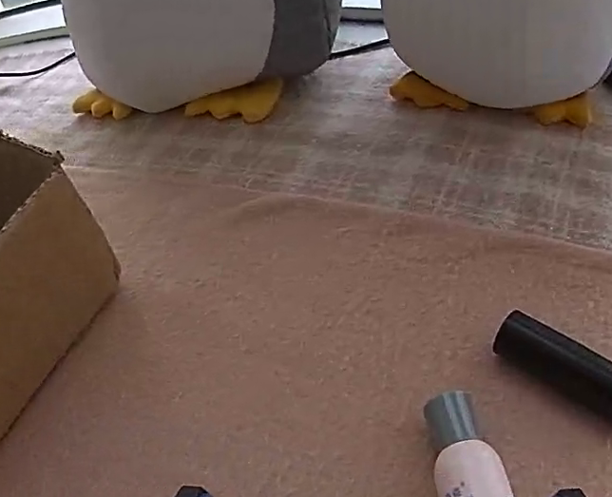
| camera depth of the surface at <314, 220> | 9.8 in |
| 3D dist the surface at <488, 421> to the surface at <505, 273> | 2.4 in |
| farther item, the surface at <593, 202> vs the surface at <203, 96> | the surface at <203, 96> |
